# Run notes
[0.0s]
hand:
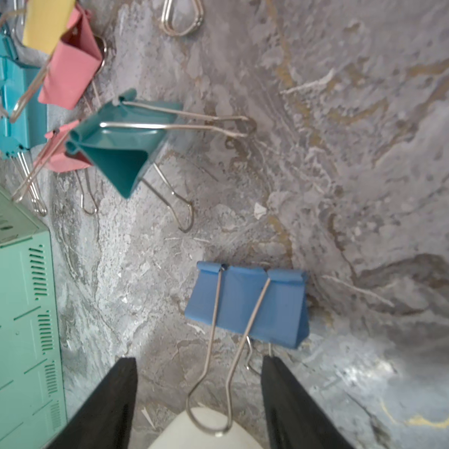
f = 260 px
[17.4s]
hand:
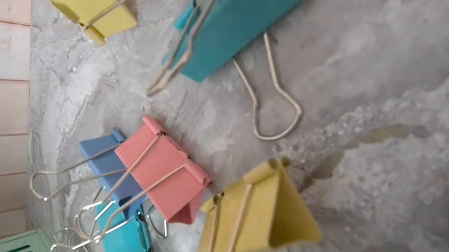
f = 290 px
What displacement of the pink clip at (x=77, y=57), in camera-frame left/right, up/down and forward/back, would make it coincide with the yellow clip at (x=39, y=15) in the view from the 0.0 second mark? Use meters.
Left 0.027 m, up 0.030 m and forward 0.012 m

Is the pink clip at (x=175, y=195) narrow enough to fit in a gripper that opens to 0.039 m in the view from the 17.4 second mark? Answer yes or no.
Yes

